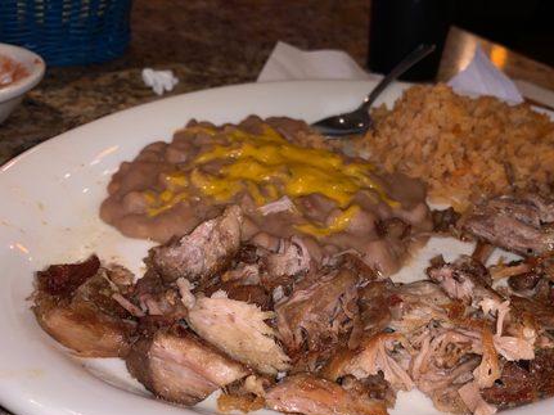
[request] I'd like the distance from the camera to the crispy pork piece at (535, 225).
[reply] 0.510 m
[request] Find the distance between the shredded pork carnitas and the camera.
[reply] 0.425 m
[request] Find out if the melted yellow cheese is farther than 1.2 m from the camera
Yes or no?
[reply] no
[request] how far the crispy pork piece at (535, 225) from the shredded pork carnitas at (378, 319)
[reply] 0.121 m
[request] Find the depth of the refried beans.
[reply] 0.508 m
